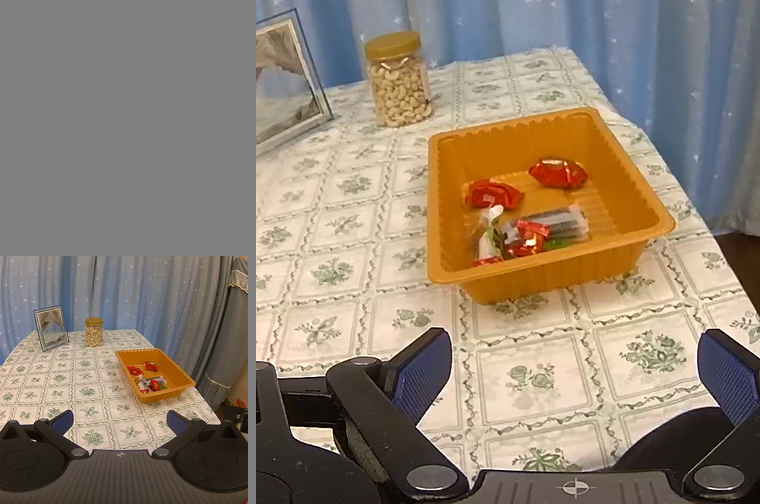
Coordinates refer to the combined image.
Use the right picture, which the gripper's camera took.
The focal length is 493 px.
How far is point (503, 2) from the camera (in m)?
0.976
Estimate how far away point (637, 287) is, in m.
0.453
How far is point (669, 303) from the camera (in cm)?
43.5
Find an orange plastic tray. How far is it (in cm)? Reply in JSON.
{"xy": [645, 197], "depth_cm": 45.5}
